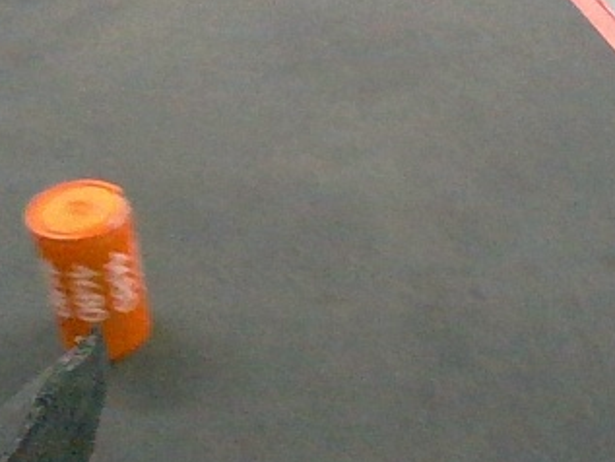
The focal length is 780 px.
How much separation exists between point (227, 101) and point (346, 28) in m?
0.195

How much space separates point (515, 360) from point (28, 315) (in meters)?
0.256

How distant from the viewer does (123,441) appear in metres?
0.356

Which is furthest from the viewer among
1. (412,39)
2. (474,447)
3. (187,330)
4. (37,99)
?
(412,39)

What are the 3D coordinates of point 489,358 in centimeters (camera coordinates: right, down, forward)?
(9.2, 6.4, 39.4)

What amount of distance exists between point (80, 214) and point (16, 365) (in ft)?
0.300

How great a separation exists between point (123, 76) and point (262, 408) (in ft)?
1.315

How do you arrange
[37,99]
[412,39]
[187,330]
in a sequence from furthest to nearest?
[412,39] > [37,99] > [187,330]

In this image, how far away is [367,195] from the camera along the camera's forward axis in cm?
51.7

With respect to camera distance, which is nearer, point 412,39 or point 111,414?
point 111,414

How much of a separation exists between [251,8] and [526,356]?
1.790ft

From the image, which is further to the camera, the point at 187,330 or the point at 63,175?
the point at 63,175

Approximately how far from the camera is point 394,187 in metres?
0.526

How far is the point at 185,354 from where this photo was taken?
39.8cm

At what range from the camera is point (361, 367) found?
1.279 ft

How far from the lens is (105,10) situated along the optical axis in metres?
0.814

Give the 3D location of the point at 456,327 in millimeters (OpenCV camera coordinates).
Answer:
(78, 50, 411)

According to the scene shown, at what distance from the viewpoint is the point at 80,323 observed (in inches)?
14.83

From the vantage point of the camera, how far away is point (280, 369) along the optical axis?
38.9cm

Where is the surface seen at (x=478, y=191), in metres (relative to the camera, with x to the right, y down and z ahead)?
(0.114, -0.027, 0.521)

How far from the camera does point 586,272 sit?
44.7 cm

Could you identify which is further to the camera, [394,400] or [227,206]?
[227,206]

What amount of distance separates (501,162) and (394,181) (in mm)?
84
